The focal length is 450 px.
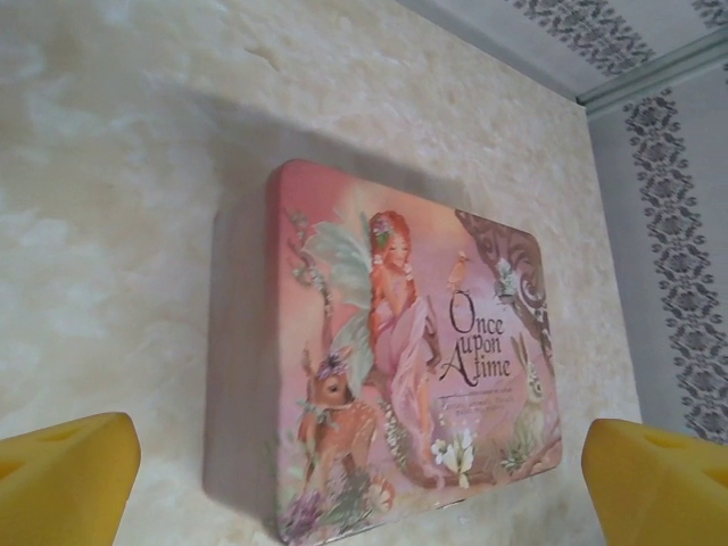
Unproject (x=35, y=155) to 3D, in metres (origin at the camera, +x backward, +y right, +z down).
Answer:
(-0.222, -0.161, -0.061)

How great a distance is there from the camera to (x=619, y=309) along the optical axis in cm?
67.2

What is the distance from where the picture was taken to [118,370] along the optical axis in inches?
9.07

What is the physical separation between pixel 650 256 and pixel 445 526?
57.6 cm

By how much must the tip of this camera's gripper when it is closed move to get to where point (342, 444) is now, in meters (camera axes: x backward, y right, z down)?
(-0.116, -0.007, 0.044)

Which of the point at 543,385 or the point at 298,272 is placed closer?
the point at 298,272

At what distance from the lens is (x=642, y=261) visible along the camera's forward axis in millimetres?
714

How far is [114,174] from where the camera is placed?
0.803 feet

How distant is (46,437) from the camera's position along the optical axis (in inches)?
3.12

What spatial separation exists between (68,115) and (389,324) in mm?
204

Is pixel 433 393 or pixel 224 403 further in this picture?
pixel 433 393

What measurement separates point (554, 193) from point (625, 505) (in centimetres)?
57.9

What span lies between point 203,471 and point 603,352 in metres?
0.559

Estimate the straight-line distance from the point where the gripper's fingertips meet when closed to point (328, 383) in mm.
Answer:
117

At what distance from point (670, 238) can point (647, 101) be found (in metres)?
0.224

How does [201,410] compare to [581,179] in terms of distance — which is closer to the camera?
[201,410]

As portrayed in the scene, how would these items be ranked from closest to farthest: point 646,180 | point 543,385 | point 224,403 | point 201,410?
point 224,403 → point 201,410 → point 543,385 → point 646,180

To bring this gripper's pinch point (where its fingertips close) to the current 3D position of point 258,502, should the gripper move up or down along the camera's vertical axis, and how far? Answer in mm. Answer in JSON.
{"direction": "down", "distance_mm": 62}

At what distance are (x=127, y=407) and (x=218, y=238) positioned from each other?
4.10 inches

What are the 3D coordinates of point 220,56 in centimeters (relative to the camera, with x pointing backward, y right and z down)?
(-30.1, -9.2, -14.9)

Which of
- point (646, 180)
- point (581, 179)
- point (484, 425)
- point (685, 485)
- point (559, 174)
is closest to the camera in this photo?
point (685, 485)

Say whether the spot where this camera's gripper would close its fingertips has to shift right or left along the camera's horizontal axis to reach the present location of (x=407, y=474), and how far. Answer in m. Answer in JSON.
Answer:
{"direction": "right", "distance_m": 0.026}

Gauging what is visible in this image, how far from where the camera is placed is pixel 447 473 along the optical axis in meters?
0.253

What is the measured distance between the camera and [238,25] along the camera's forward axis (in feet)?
1.032

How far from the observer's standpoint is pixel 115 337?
9.13 inches

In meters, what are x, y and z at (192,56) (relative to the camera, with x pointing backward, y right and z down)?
(-0.287, -0.106, -0.143)

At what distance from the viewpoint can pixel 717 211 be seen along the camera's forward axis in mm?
647
